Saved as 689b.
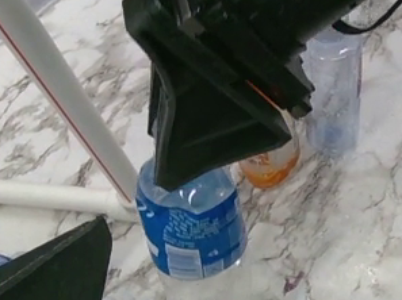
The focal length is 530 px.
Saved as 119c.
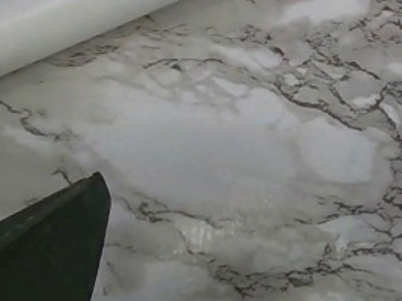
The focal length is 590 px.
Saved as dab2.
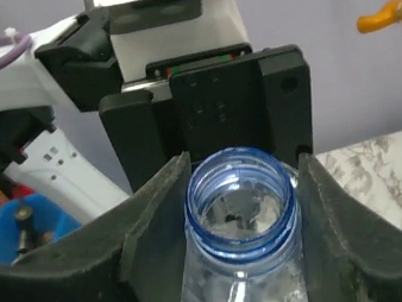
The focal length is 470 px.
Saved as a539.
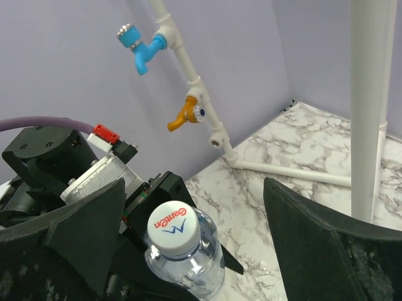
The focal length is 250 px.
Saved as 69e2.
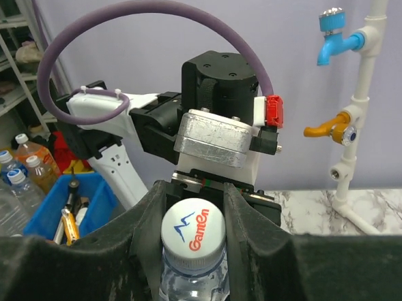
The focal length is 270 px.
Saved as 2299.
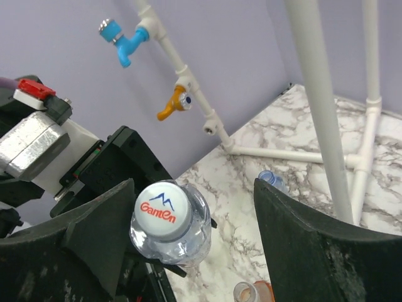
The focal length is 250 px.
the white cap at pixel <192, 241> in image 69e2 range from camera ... 11.3 cm
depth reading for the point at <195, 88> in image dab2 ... 20.7 cm
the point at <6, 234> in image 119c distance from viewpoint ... 11.5 cm
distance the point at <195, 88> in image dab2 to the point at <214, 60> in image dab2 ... 1.6 cm
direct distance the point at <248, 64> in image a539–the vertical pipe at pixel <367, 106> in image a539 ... 60.4 cm
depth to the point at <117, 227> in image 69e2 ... 8.7 cm
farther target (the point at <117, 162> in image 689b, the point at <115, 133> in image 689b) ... the point at <115, 133> in image 689b
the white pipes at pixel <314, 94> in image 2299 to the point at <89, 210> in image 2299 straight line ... 23.2 cm
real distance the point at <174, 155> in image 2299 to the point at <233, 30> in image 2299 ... 43.8 cm
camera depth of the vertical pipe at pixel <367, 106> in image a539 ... 22.4 cm
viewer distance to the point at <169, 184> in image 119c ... 22.7 cm
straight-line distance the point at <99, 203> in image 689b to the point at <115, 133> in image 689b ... 10.5 cm
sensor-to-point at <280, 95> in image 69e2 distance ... 66.2 cm
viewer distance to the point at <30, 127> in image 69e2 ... 255.7 cm
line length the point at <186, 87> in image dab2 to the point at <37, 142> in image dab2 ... 36.6 cm
